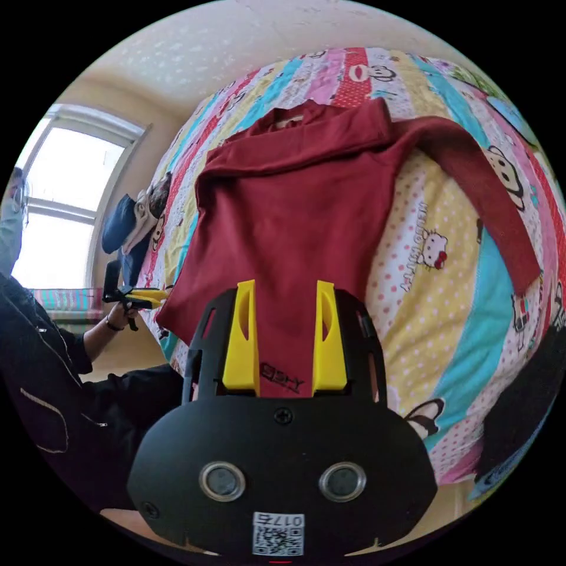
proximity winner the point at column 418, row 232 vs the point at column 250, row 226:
the point at column 418, row 232
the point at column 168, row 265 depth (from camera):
17.8 in
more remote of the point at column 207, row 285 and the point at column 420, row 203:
the point at column 207, row 285
